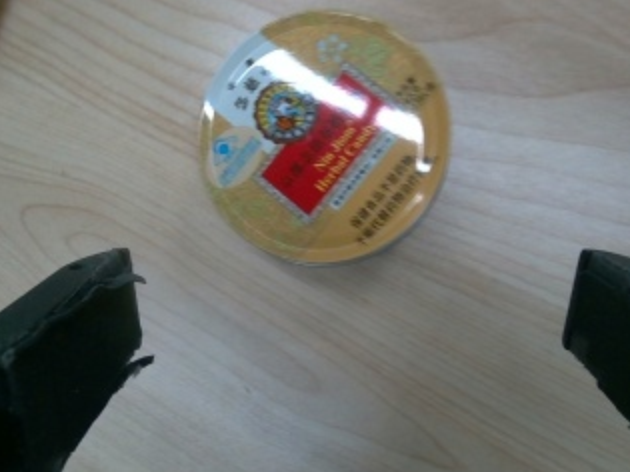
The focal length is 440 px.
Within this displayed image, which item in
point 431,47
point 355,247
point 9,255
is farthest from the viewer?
point 9,255

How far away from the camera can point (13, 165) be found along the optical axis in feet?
0.52

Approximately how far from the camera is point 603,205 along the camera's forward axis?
0.420 ft

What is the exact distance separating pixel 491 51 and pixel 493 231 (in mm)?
55

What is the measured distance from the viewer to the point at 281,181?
119 millimetres

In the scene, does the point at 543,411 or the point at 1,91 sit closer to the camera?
the point at 543,411

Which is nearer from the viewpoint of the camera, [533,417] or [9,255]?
[533,417]

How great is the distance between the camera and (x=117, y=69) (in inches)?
6.02

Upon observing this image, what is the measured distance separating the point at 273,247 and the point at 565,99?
0.321 ft

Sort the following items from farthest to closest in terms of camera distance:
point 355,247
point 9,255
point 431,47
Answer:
point 9,255 > point 431,47 > point 355,247

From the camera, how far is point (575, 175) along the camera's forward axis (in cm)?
12.9

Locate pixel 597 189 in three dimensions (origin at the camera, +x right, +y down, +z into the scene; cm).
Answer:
(8.4, -1.4, 12.8)

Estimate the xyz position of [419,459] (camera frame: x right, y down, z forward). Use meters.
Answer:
(0.032, 0.070, 0.135)

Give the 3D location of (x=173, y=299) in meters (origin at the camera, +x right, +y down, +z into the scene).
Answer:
(-0.048, 0.022, 0.148)

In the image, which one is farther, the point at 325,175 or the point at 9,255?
the point at 9,255

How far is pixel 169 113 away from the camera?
5.89 inches

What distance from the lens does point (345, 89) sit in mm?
117

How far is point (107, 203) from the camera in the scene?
6.01 inches

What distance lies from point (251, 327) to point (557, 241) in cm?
9.9

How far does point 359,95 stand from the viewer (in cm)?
11.6

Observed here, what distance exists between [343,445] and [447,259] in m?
0.07

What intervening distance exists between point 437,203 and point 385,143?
0.104 feet

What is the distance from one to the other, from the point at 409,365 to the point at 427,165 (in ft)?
0.21
